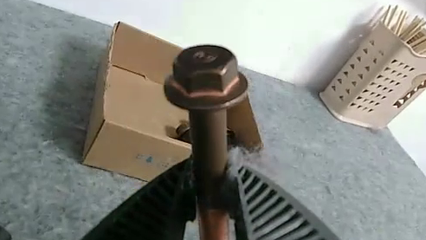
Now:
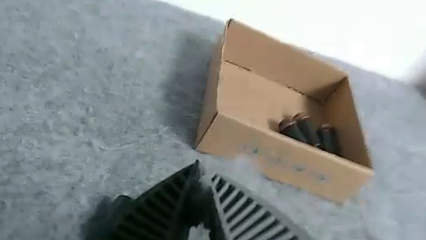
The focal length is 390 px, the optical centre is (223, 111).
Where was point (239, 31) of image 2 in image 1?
[128, 34]
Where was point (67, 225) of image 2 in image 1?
out of view
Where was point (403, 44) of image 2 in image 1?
[292, 48]
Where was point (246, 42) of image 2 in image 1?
[137, 47]
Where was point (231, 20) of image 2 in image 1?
[119, 23]
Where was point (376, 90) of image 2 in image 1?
[271, 92]
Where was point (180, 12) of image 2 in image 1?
[63, 16]
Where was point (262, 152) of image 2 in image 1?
[157, 160]
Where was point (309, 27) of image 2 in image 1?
[204, 32]
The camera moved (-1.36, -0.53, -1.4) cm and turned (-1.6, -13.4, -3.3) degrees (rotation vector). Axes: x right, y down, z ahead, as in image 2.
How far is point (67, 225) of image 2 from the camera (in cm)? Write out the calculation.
In image 1: out of view, so can't triangulate
Estimated depth ≈ 24.5 cm
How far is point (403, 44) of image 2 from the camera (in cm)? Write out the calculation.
In image 1: (292, 48)
Lens distortion: small
With the camera's turn undone = (292, 48) rotated by (1.6, 13.4, 3.3) degrees = (397, 39)
Shift in x = 397 - 403 = -6 px, too small to triangulate
Estimated depth ≈ 57.0 cm
